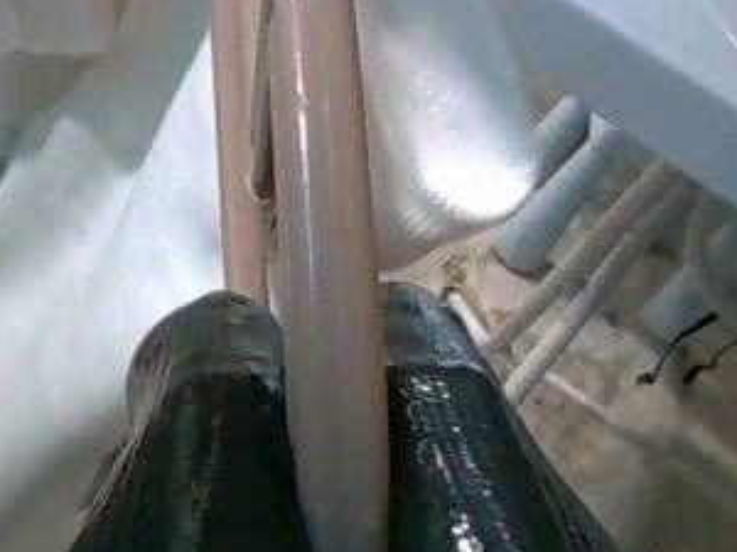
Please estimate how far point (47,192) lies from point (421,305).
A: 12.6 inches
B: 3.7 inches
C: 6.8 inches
C: 6.8 inches
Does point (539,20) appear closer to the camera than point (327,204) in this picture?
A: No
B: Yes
A: No
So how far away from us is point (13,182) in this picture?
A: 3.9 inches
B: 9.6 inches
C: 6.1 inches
B: 9.6 inches
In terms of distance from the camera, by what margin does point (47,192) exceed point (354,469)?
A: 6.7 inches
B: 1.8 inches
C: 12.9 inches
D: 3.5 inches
A: 6.7 inches
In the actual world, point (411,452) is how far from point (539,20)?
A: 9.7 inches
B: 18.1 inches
B: 18.1 inches
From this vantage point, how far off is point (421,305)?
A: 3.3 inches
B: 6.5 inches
A: 3.3 inches
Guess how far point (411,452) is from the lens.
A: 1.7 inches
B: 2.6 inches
B: 2.6 inches
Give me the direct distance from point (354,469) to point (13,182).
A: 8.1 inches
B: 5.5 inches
A: 8.1 inches
